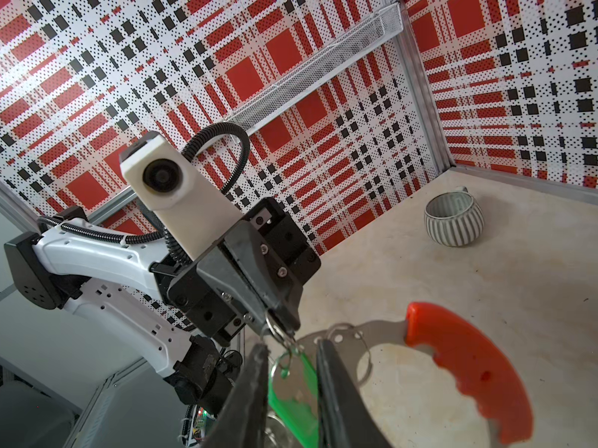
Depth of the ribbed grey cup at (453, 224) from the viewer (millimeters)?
Approximately 487 mm.
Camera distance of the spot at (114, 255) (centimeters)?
I'd say 31.7 cm.
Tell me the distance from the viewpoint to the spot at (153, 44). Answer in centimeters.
It's about 54.9 cm away.
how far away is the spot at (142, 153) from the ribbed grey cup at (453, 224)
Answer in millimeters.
My estimate is 517 mm.
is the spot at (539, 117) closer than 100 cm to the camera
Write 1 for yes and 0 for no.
1
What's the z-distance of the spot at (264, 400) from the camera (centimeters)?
Maybe 8.1 cm.
